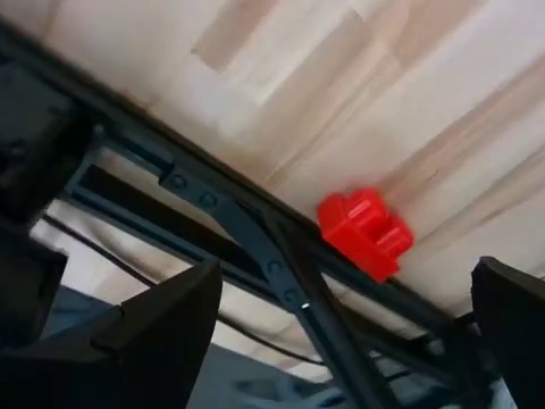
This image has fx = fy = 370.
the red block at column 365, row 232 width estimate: 4.3 centimeters
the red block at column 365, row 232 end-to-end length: 6.5 centimeters
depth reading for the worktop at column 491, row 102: 20.5 centimeters
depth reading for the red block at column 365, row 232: 23.5 centimeters
